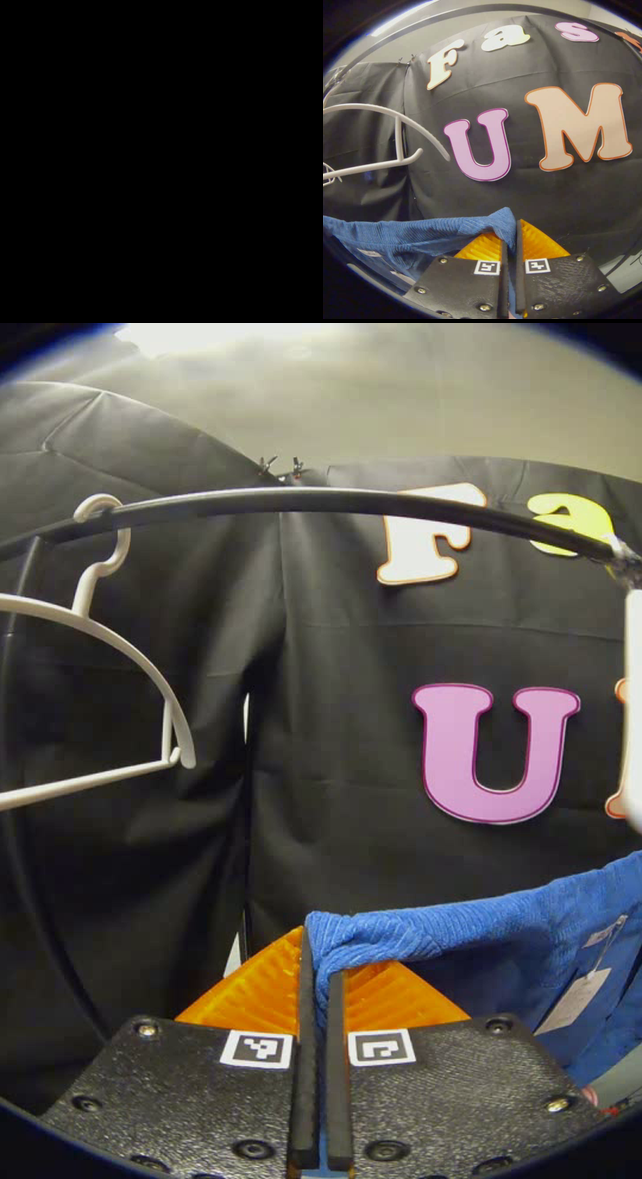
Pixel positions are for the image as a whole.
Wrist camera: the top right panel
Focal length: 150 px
Tell me whether the point at (565, 104) is closer to the camera than the garment located at (411, 230). (yes/no)
no
How far from the point at (616, 125) is the garment located at (411, 230), in centimetres? Round it.
Straight line: 58 cm.
Is the point at (529, 140) further back in the scene than the point at (508, 250)? (yes/no)
yes
From where this photo was taken, how far away is the point at (616, 125), in centimetres? Round it.
It's about 30 cm away.
